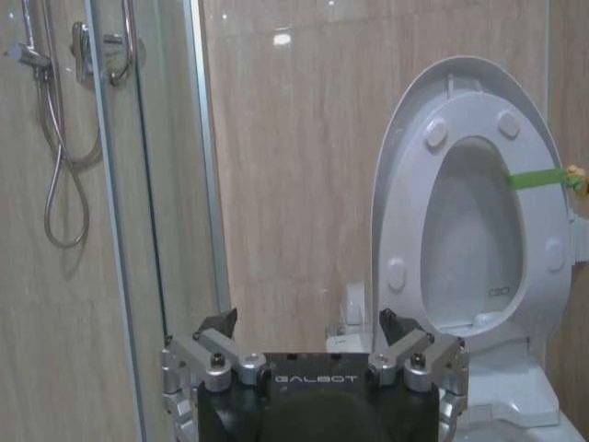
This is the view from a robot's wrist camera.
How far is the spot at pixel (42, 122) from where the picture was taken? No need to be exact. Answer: The spot at pixel (42, 122) sits about 0.99 meters away.
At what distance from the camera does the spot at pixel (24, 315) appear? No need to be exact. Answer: 1.02 meters or so.
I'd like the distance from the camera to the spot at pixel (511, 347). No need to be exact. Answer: The spot at pixel (511, 347) sits about 0.57 meters away.
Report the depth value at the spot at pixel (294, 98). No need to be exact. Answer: Its depth is about 0.95 meters.
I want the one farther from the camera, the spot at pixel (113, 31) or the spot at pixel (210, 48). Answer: The spot at pixel (210, 48) is deeper.
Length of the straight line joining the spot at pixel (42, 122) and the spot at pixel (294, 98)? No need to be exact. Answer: Close to 0.83 meters.
